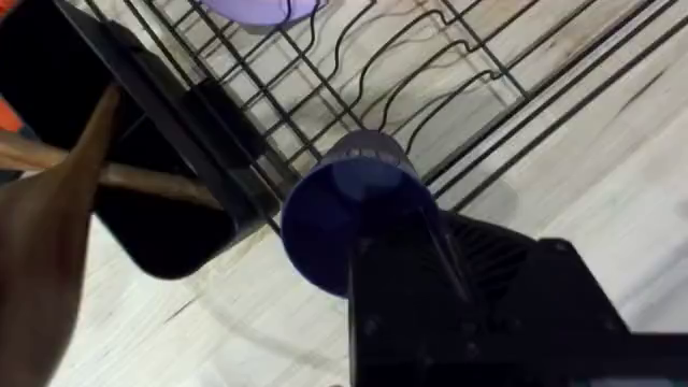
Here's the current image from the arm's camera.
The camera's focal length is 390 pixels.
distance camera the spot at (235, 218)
7.3 inches.
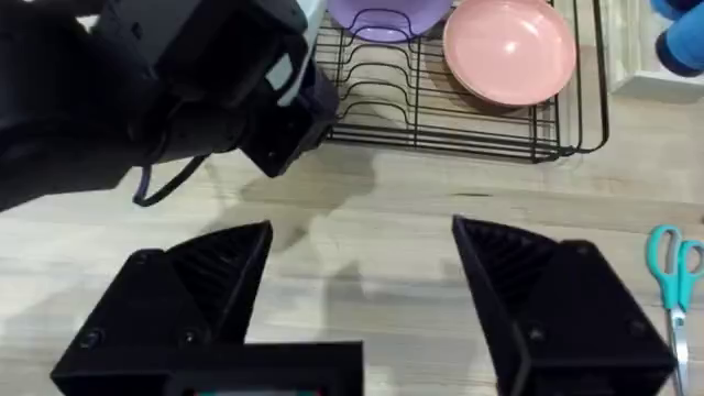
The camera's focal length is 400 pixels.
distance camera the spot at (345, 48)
22.3 inches.
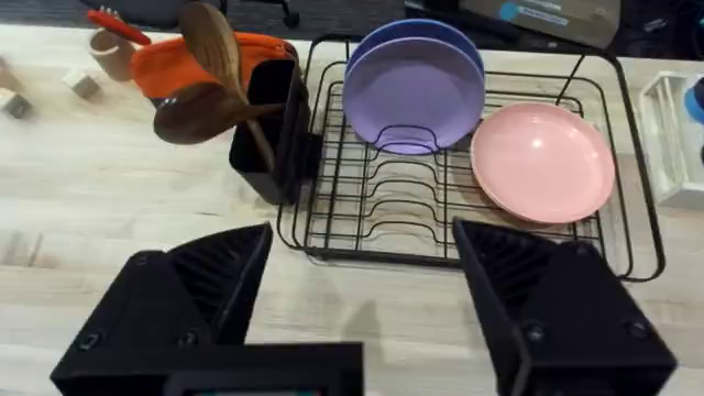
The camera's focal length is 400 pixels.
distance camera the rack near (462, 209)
20.7 inches.
